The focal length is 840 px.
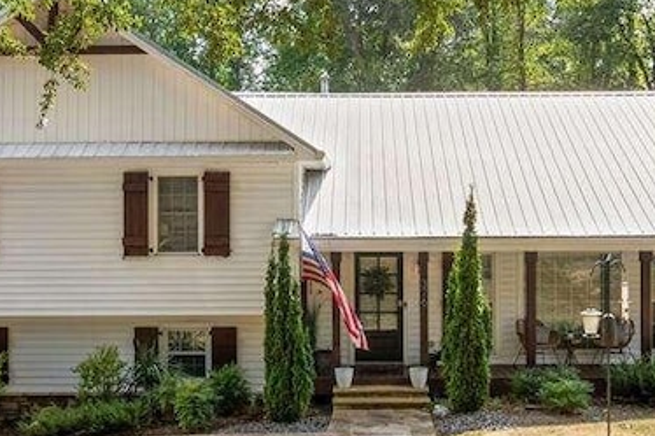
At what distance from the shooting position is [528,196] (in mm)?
14474

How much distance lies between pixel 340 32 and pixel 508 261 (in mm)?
7264

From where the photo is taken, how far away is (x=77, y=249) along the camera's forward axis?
13.1 meters

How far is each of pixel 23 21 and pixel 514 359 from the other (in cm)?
959

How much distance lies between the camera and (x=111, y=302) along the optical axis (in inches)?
516

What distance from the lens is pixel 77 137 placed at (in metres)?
13.3

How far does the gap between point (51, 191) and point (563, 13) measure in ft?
71.3

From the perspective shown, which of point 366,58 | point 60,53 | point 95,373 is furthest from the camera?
point 366,58

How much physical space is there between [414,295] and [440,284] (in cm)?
49

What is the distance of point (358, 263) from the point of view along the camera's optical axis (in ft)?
48.5

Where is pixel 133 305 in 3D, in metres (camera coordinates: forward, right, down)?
(13.11, -3.02, 1.37)

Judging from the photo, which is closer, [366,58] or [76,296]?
[76,296]

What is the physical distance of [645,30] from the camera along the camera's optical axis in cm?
3073

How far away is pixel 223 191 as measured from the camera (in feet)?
43.0

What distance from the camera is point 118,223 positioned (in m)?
13.2

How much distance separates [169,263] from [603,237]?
6.86 m

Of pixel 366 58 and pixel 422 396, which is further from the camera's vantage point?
pixel 366 58

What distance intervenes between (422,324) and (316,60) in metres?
18.2

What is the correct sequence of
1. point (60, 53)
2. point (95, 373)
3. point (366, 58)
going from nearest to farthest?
point (60, 53) < point (95, 373) < point (366, 58)

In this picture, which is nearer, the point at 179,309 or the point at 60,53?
the point at 60,53

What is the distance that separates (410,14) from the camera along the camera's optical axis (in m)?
29.6

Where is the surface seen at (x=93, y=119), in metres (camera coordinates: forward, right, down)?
(13.33, -3.70, -1.55)

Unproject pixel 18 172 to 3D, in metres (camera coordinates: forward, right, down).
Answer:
(13.14, -4.83, -0.71)
